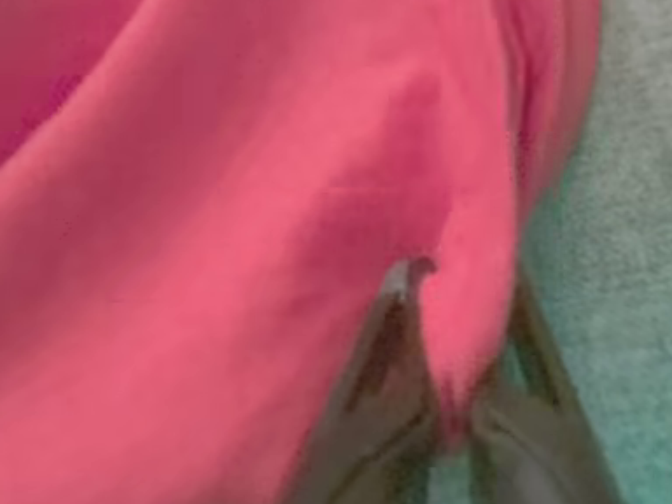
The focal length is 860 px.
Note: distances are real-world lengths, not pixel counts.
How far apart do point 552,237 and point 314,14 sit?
0.045 metres

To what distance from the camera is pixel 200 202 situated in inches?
4.46

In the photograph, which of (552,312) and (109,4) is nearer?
(552,312)

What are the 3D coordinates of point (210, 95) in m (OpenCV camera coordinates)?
(-0.016, -0.021, 0.115)

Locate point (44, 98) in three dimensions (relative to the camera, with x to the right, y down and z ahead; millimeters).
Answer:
(-41, -22, 129)

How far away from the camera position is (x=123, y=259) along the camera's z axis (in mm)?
112

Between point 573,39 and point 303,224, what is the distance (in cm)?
4.4

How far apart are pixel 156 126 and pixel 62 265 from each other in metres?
0.021

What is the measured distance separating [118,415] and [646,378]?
0.060m

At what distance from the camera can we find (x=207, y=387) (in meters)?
0.100

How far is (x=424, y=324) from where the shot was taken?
0.290 feet

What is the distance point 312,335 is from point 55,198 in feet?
0.123

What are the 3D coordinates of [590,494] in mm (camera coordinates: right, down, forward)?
(20, 19, 66)

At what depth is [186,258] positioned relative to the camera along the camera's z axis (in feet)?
0.362

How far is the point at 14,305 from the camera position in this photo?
0.366ft

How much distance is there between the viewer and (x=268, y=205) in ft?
0.354

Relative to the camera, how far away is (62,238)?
0.112 meters

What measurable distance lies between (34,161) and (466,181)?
0.054 m

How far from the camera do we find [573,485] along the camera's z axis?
0.067 meters
